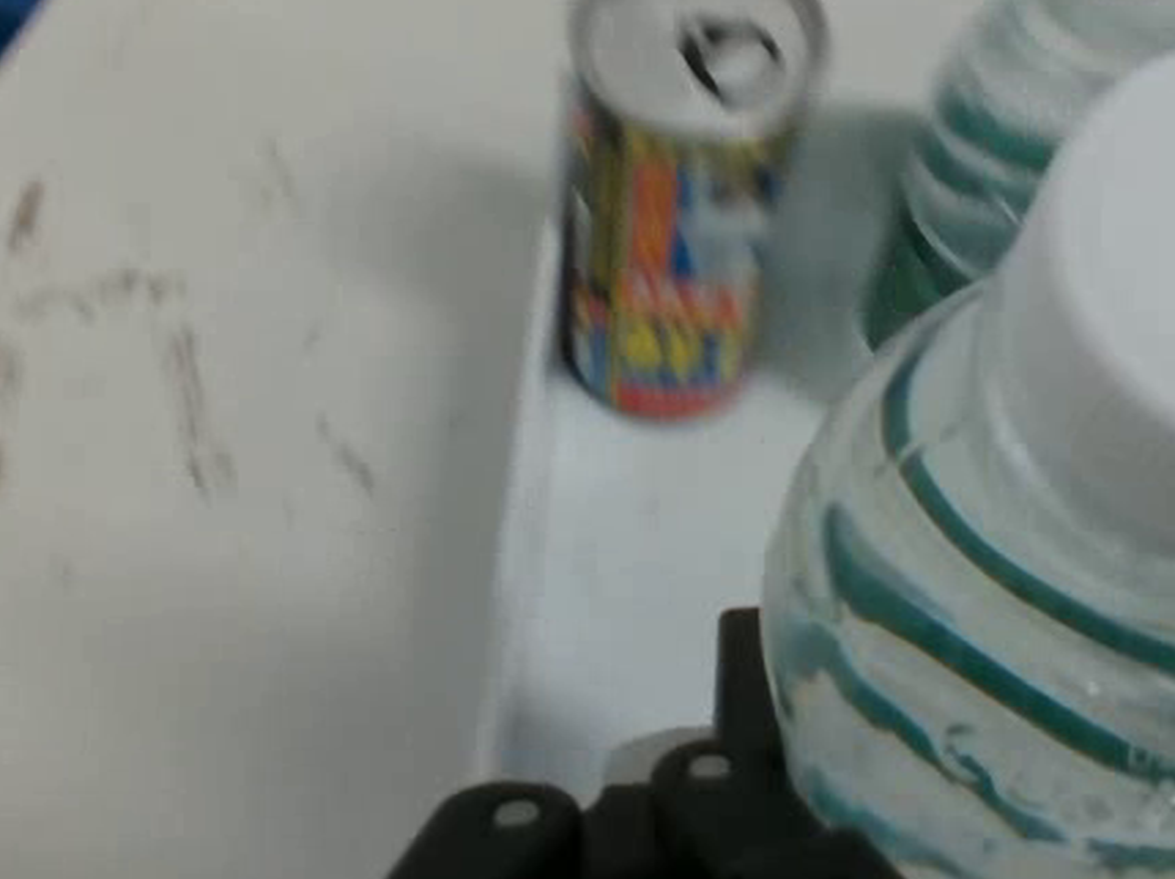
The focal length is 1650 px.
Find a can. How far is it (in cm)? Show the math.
Pixel: (699, 42)
Edge pixels: (567, 169), (780, 177)
Apparent size = sqrt((780 - 567)**2 + (177 - 169)**2) = 213 px
Physical size ~ 4.6 cm
Depth = focal length * physical size / apparent size = 1650 * 4.6 / 213 = 35.6 cm
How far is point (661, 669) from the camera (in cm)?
41.6
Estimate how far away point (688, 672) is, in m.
0.416
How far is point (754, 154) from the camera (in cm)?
33.9
